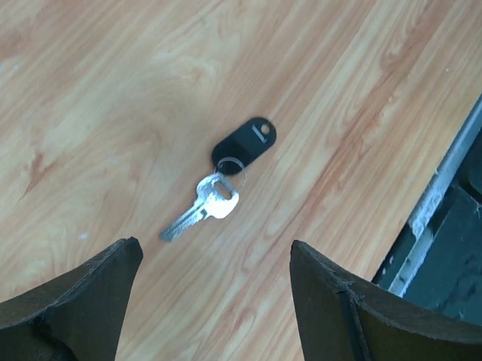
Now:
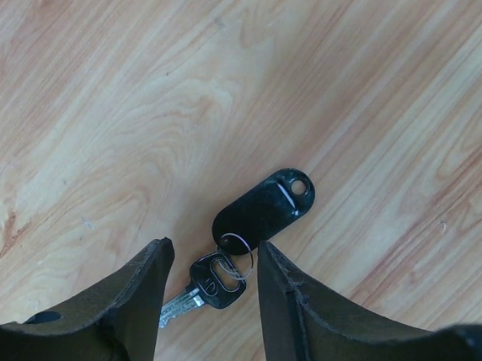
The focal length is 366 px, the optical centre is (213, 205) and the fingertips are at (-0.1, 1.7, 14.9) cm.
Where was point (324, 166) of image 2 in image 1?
[280, 115]
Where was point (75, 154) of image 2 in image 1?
[97, 105]
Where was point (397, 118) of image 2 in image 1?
[318, 87]
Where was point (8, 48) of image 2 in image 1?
[33, 21]
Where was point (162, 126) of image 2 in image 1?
[167, 87]
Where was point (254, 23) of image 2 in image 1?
[227, 23]
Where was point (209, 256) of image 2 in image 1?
[210, 178]
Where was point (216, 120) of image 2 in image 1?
[207, 85]
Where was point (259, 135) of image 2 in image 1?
[236, 95]
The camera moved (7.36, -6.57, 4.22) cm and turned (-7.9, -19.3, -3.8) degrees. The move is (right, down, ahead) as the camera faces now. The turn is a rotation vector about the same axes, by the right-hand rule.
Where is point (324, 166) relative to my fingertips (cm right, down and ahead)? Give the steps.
Same point in image 1: (280, 115)
Lens distortion: small
With the camera's turn undone = (280, 115) rotated by (7.9, 19.3, 3.8) degrees = (438, 52)
Shift in x = 438 - 324 = 114 px
Pixels from centre = 438 - 213 = 225 px
Depth = (focal length * move right - pixels from centre * move ahead) / shift = (366 * 7.36 - 225 * 4.22) / 114 = (2693.76 - 949.5) / 114 = 1744.26 / 114 = 15.3 cm
Right of the camera = (x - centre x) * depth / focal length = (324 - 213) * 15.3 / 366 = 4.6 cm
Down from the camera = (y - centre y) * depth / focal length = (166 - 205) * 15.3 / 366 = -1.6 cm
Offset = (right, down, depth) - fingertips = (4.6, -1.6, 15.3) - (-0.1, 1.7, 14.9) = (4.7, -3.3, 0.4) cm
If I closed now, would that point be between the fingertips? no
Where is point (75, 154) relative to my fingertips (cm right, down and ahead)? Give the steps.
Same point in image 1: (97, 105)
Lens distortion: small
With the camera's turn undone = (97, 105) rotated by (7.9, 19.3, 3.8) degrees = (230, 50)
Shift in x = 230 - 75 = 155 px
Pixels from centre = 230 - 213 = 17 px
Depth = (focal length * move right - pixels from centre * move ahead) / shift = (366 * 7.36 - 17 * 4.22) / 155 = (2693.76 - 71.74) / 155 = 2622.02 / 155 = 16.9 cm
Right of the camera = (x - centre x) * depth / focal length = (75 - 213) * 16.9 / 366 = -6.4 cm
Down from the camera = (y - centre y) * depth / focal length = (154 - 205) * 16.9 / 366 = -2.4 cm
Offset = (right, down, depth) - fingertips = (-6.4, -2.4, 16.9) - (-0.1, 1.7, 14.9) = (-6.3, -4.1, 2.0) cm
If I closed now, would that point be between the fingertips? no
